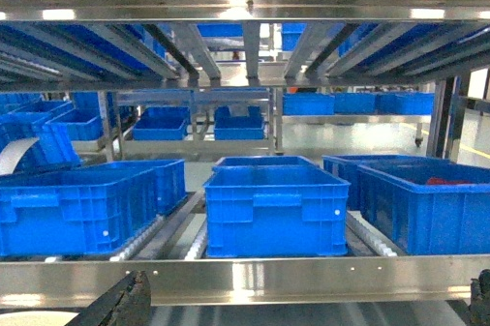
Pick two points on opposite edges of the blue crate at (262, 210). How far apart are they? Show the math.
True size ~ 29.6 cm
Endpoints: (207, 212), (344, 209)
Size in the image = sqrt((344 - 207)**2 + (212 - 209)**2) = 137 px
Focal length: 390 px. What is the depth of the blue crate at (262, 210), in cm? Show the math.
Distance = focal length * true size / size in the image = 390 * 29.6 / 137 = 84.3 cm
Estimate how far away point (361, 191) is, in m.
1.206
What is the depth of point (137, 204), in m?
1.079
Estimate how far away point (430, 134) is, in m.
1.494
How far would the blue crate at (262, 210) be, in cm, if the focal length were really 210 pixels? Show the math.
Distance = focal length * true size / size in the image = 210 * 29.6 / 137 = 45.4 cm
